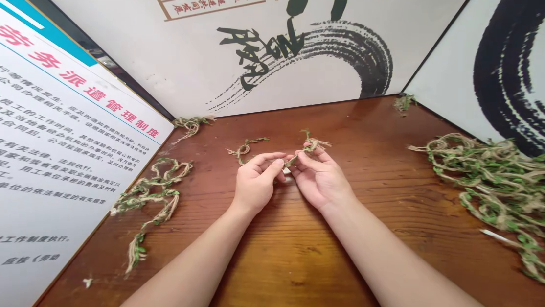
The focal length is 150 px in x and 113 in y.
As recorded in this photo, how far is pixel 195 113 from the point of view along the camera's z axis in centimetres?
48.0

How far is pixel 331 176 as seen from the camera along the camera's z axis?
22.4cm

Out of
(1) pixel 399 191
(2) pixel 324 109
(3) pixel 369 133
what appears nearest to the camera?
(1) pixel 399 191

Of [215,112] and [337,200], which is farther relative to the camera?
[215,112]

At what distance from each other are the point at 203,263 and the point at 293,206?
0.16 meters

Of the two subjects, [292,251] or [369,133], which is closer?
[292,251]

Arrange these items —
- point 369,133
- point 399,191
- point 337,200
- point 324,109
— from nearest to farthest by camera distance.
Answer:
point 337,200, point 399,191, point 369,133, point 324,109

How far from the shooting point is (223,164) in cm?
35.6

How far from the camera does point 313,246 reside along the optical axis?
0.23 meters

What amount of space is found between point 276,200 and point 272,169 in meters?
0.10

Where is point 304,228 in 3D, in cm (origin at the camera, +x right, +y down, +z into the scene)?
(5.0, 15.6, 24.4)

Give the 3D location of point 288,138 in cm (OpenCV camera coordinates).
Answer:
(4.1, -5.1, 38.9)

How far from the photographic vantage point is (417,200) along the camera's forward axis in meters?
0.25

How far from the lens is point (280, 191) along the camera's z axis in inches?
11.82

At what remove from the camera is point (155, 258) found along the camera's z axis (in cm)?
24.6

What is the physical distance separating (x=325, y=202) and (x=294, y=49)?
406mm

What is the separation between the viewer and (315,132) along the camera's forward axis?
0.39m

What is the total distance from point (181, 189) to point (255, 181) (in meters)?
0.21

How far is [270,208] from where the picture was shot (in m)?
0.28

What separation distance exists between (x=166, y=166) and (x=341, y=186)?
404mm

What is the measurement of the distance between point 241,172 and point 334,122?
31.0 cm

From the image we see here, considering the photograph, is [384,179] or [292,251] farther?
[384,179]

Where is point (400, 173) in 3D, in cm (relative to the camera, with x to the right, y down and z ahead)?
(23.6, 4.9, 28.8)
